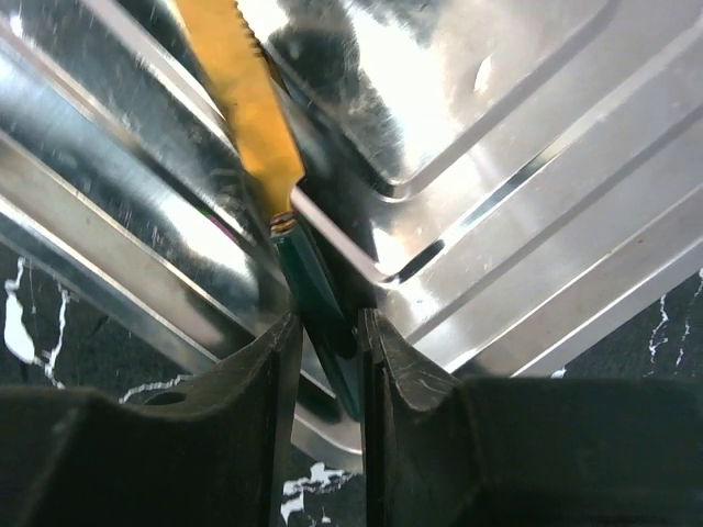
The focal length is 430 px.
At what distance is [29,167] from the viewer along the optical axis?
12.2 cm

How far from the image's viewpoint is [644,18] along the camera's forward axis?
0.122 meters

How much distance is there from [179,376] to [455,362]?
0.337ft

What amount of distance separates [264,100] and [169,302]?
0.238ft

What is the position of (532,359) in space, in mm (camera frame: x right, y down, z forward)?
(70, 36, 167)

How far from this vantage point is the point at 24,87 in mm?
114

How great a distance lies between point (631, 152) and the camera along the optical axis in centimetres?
13.8

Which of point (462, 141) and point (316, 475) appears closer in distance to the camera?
point (462, 141)

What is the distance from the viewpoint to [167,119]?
12.1cm

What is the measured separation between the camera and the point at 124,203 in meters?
0.129

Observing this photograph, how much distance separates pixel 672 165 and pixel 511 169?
0.056 metres

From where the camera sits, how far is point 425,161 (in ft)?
0.435

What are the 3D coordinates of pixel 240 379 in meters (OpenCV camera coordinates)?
(-0.022, 0.022, 0.085)

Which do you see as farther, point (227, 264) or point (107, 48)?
point (227, 264)

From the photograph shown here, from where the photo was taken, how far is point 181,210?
5.19 inches

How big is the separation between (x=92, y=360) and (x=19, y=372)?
2.6 centimetres

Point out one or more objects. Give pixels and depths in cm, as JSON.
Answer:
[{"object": "knife", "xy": [261, 137], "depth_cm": 11.8}]

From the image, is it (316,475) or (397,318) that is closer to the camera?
(397,318)
